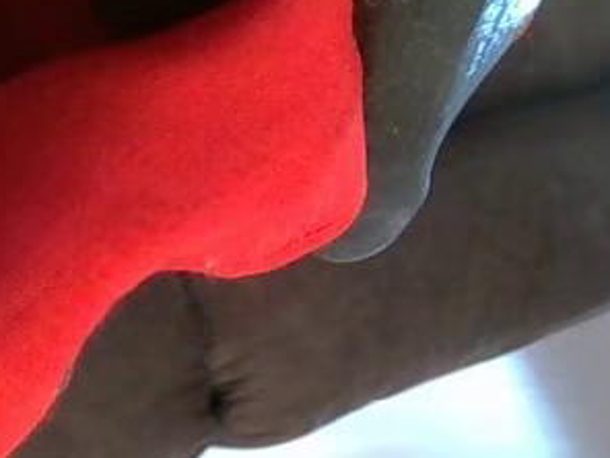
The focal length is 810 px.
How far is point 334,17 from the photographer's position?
5.7 centimetres

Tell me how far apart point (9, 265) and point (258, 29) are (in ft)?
0.077

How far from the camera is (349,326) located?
2.303 ft

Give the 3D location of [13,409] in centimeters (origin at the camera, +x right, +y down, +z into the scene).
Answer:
(-2.2, 1.4, 6.0)

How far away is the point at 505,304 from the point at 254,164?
28.80 inches

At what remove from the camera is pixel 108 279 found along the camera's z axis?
0.059m

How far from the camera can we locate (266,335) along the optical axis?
68.9 centimetres

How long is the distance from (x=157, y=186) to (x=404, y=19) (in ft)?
0.071

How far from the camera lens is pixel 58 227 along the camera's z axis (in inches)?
2.13

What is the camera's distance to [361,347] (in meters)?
0.709

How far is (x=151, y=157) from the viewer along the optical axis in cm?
5.4

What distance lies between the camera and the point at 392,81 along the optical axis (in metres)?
0.065

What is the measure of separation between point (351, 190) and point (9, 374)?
1.19 inches

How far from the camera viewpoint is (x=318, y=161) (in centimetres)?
6.1

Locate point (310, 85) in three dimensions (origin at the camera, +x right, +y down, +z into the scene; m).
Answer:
(0.000, -0.010, 0.058)

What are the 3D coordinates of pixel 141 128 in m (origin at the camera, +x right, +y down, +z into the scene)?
(-0.011, -0.007, 0.053)
